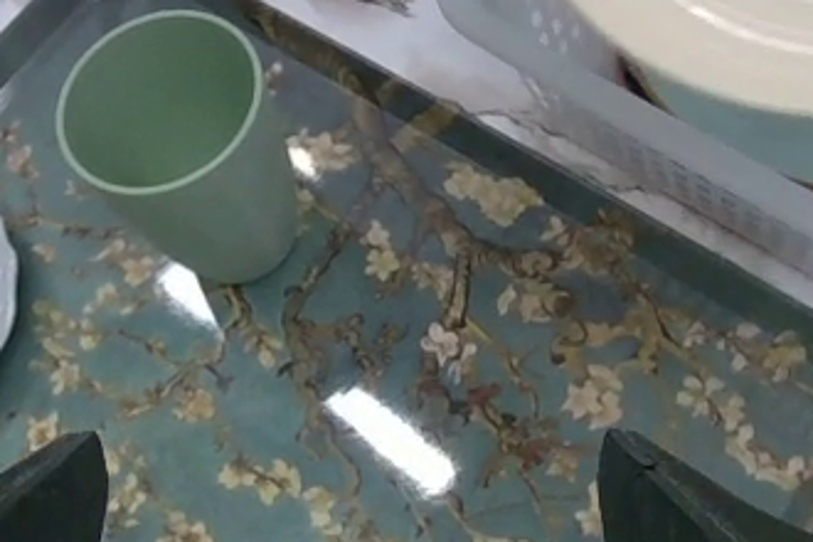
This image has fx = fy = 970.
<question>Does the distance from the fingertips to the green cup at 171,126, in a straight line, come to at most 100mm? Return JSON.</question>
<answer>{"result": false}</answer>
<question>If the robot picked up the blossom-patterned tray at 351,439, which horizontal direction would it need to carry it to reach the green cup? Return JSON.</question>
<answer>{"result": "left"}</answer>
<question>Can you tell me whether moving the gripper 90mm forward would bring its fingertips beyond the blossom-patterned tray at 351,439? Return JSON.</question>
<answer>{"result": false}</answer>
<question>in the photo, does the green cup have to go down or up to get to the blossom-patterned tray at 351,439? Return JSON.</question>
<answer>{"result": "down"}</answer>
